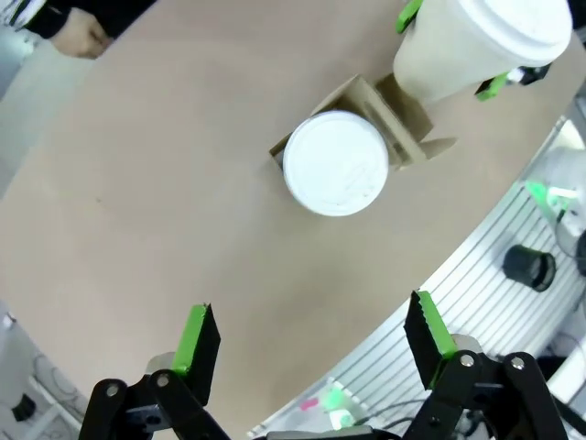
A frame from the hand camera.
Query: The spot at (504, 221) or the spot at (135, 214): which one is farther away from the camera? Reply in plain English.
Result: In this photo, of the spot at (504, 221) and the spot at (135, 214), the more distant one is the spot at (504, 221).
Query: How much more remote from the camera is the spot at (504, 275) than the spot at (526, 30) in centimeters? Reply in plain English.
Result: The camera's distance to the spot at (504, 275) is greater than its distance to the spot at (526, 30) by 49.3cm.
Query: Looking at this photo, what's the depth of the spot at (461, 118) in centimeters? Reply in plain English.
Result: In this image, the depth of the spot at (461, 118) is roughly 44.7cm.
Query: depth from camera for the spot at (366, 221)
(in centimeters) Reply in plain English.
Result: The z-distance from the camera to the spot at (366, 221) is 46.0cm.
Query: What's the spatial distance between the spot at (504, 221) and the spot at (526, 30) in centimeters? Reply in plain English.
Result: The segment joining the spot at (504, 221) and the spot at (526, 30) has a length of 59.5cm.
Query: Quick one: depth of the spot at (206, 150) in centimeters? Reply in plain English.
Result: Measured from the camera, the spot at (206, 150) is 44.3cm away.
